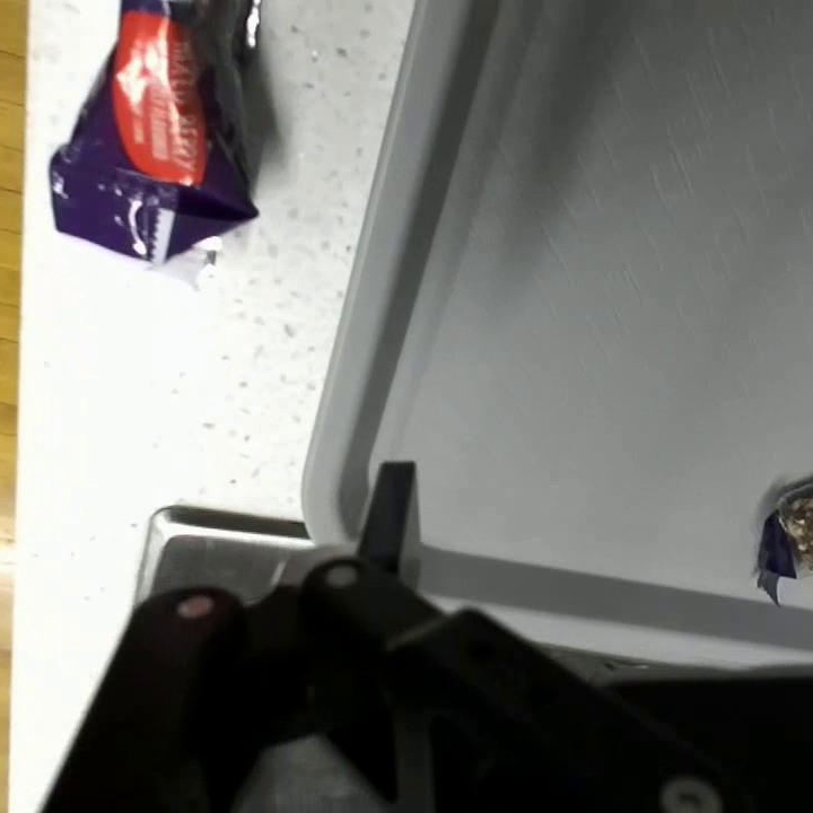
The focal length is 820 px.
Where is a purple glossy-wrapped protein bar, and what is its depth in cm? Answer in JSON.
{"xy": [148, 182], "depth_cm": 18.7}
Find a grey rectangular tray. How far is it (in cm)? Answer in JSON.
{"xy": [766, 224], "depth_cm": 23.3}
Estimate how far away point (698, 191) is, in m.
0.226
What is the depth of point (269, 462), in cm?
27.1
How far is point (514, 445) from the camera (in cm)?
27.2
